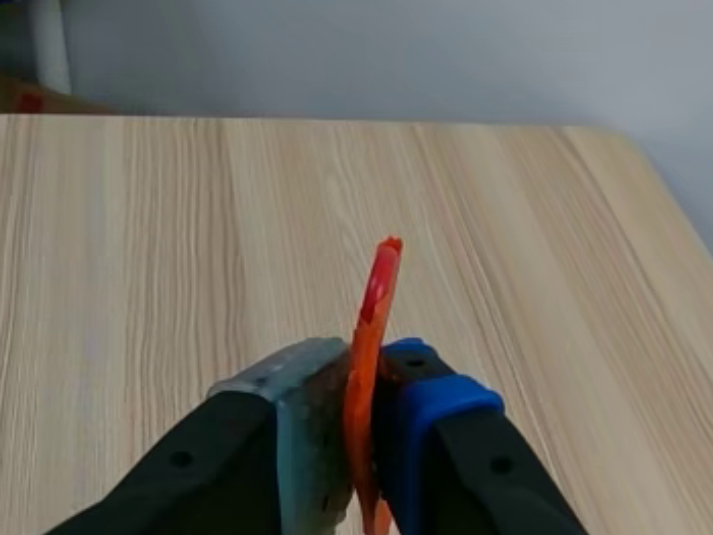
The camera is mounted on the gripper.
> Estimate the true distance between the surface at [172, 204] and the surface at [652, 350]. Use a full sentence.
Going straight from the surface at [172, 204] to the surface at [652, 350] covers 37.3 centimeters.
> How far are the surface at [414, 354] and the surface at [648, 519] from each other? Use a full sentence.
In the real scene, the surface at [414, 354] and the surface at [648, 519] are separated by 40.8 centimeters, point to point.
> For this image, is the surface at [648, 519] less than 110 centimeters away from the camera?
yes
> I need to know which of the surface at [414, 354] and the surface at [695, 249] is farther from the camera. Use a full sentence.
For the surface at [414, 354] versus the surface at [695, 249], the deeper object is the surface at [695, 249].
> Which one is closer to the lens, the surface at [172, 204] or the surface at [133, 519], in this image? Use a full sentence.
Comparing the surface at [172, 204] with the surface at [133, 519], the nearer to the camera is the surface at [133, 519].
